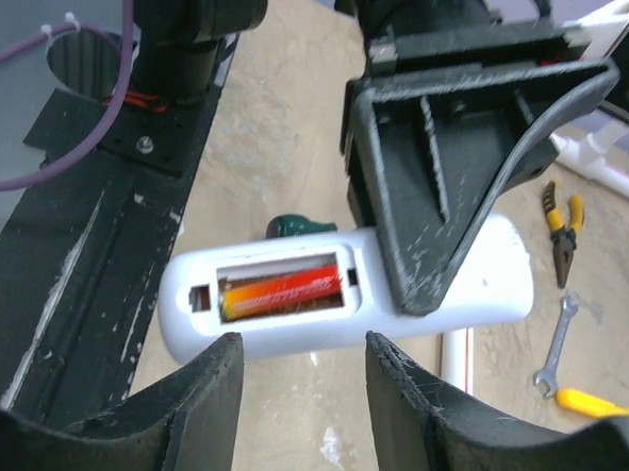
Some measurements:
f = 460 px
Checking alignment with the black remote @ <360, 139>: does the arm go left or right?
I don't see any black remote in this image.
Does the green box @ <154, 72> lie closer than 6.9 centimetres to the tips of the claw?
I don't see any green box in this image.
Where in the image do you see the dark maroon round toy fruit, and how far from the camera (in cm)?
I don't see a dark maroon round toy fruit.
